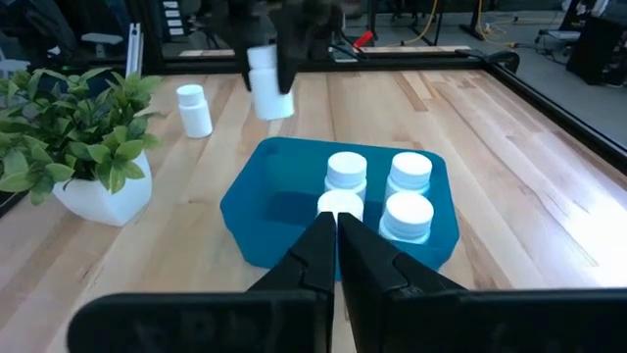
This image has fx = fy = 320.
The distance between the camera and the surface at (548, 71) comes out to 3063mm.
The distance separating the surface at (175, 85) and the surface at (580, 52) is roughly 3715mm.
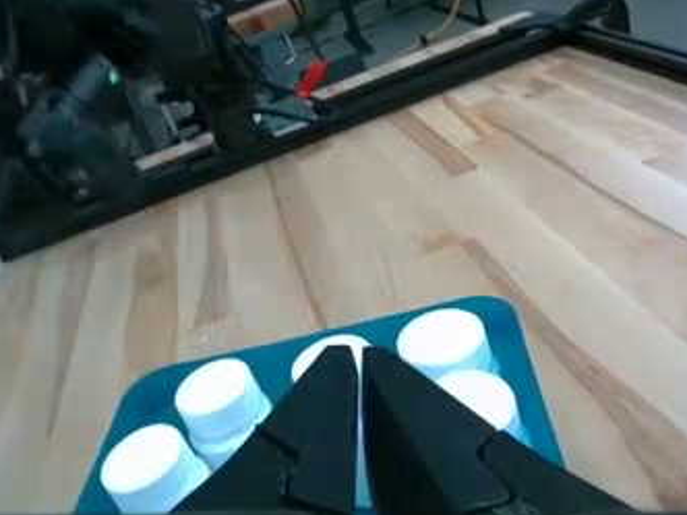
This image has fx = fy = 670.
The distance between the camera and the surface at (166, 387) comes out to 321mm.
The distance separating the surface at (245, 168) and the surface at (166, 387) is roughly 434mm.
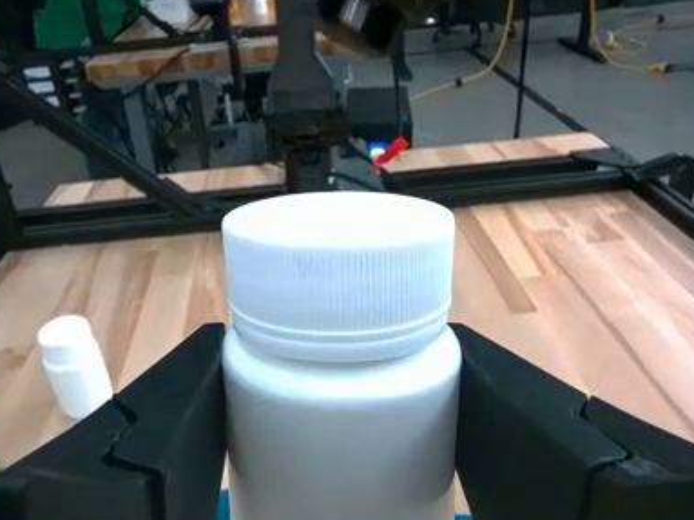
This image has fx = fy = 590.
The distance between the camera and the surface at (156, 274) comes out to 593mm.
The distance separating the surface at (2, 35) and the surface at (174, 397) is roughly 1800mm.
